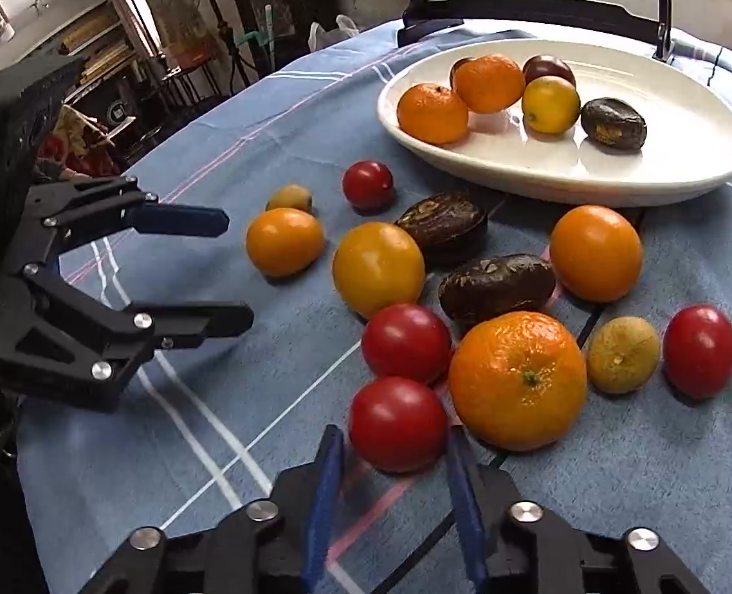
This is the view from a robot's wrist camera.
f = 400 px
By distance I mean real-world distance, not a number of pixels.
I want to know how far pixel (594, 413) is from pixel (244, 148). 34.0 centimeters
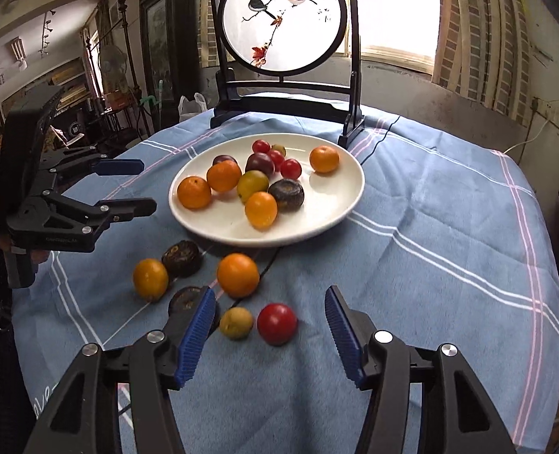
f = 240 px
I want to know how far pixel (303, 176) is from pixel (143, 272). 24.5 centimeters
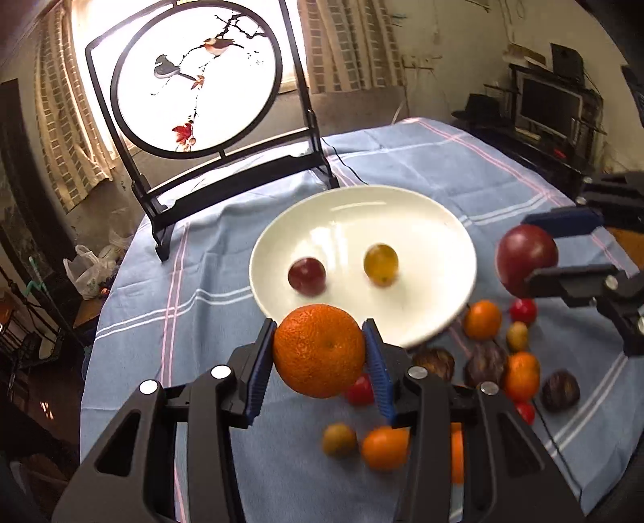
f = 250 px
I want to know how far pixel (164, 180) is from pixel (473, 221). 121.6 centimeters
